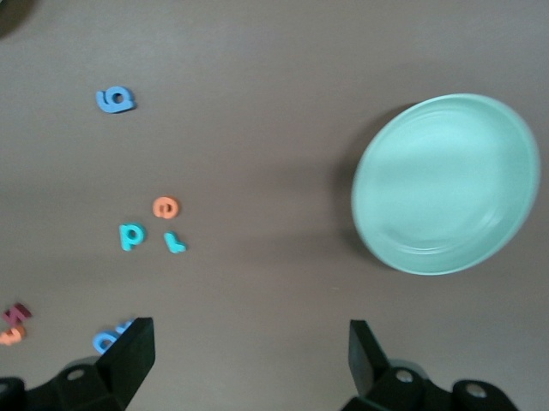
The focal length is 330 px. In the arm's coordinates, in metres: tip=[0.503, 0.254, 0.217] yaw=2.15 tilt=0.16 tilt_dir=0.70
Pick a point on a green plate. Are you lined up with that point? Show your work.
Green plate: pixel (446, 184)
Spot straight below the gripper: (261, 207)
Gap right in the image: about 0.207 m
Gap up in the image: about 0.024 m
Image right, in the arm's axes = (cos(yaw), sin(yaw)) = (cos(2.15), sin(2.15)) = (-0.547, 0.837)
Image up, in the arm's axes = (-sin(yaw), cos(yaw)) = (-0.837, -0.547)
Move = gap right * image right + gap up * image up = 0.207 * (-0.547, 0.837) + 0.024 * (-0.837, -0.547) = (-0.133, 0.160) m
Goal = tip + move = (0.503, 0.254) + (-0.133, 0.160) = (0.370, 0.414) m
Distance to move = sqrt((-0.133)^2 + 0.160^2) = 0.208 m
Lined up (within 0.02 m)? 0.208 >= 0.02, so no
